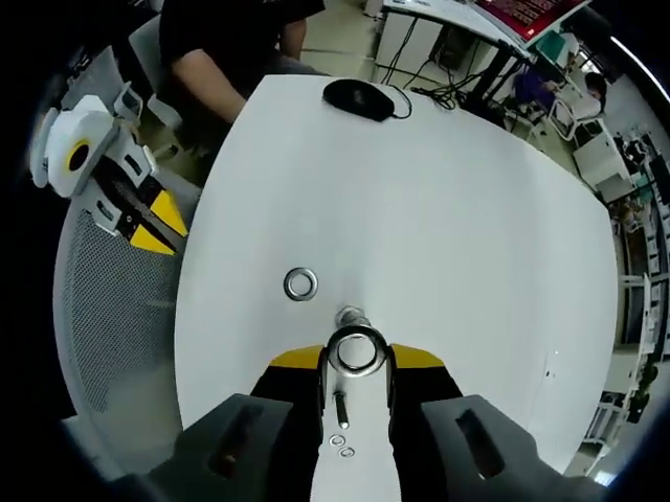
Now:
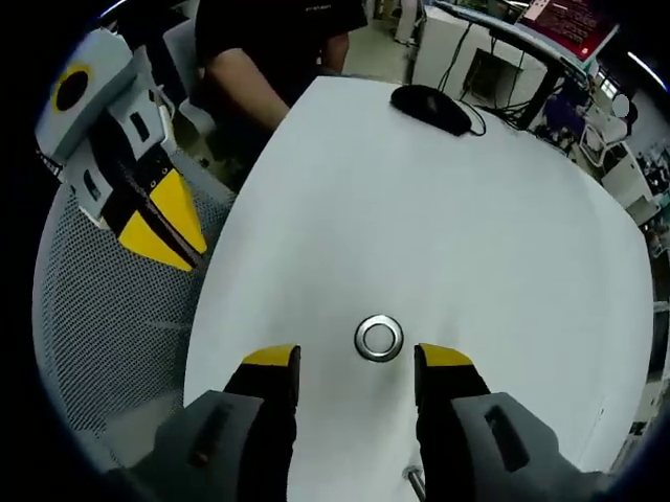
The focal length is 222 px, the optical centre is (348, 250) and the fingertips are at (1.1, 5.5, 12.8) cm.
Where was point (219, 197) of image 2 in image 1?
[189, 194]
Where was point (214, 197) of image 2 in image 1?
[185, 194]
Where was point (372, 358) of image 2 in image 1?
[296, 298]
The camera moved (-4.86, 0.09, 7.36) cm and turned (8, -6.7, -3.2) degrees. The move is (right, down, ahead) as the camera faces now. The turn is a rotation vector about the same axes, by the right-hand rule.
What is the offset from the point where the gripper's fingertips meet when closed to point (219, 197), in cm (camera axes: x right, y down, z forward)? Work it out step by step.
Match in image 1: (189, 194)
Lens distortion: too large to triangulate
Estimated depth ≈ 18.6 cm
Right of the camera ≈ -12.6 cm
Down from the camera ≈ -5.2 cm
From the fingertips = (right, down, depth) − fingertips = (-12.6, -5.2, 18.6) − (1.1, 5.5, 12.8) = (-13.7, -10.7, 5.8) cm
Between the fingers? no
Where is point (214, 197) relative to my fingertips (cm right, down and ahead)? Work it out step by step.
Match in image 1: (185, 194)
Lens distortion: too large to triangulate
Estimated depth ≈ 18.0 cm
Right of the camera ≈ -12.9 cm
Down from the camera ≈ -5.1 cm
From the fingertips = (right, down, depth) − fingertips = (-12.9, -5.1, 18.0) − (1.1, 5.5, 12.8) = (-14.0, -10.6, 5.2) cm
Between the fingers? no
